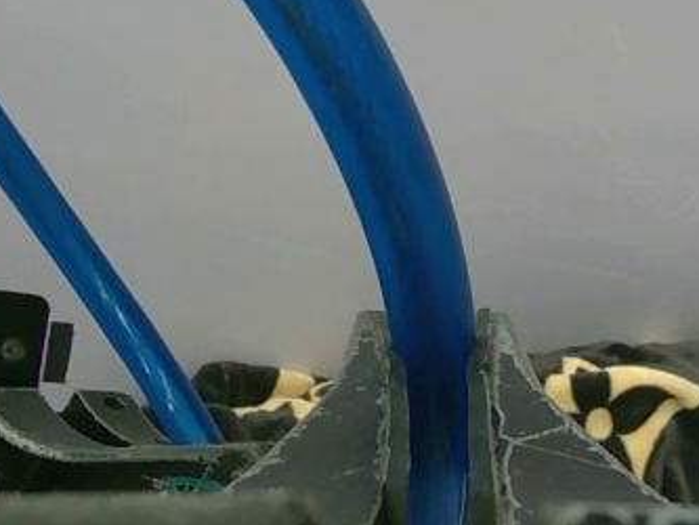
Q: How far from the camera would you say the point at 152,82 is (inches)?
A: approx. 23.0 inches
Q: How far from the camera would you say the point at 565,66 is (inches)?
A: approx. 25.1 inches
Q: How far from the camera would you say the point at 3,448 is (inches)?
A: approx. 10.9 inches
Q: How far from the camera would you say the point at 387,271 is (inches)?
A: approx. 4.6 inches
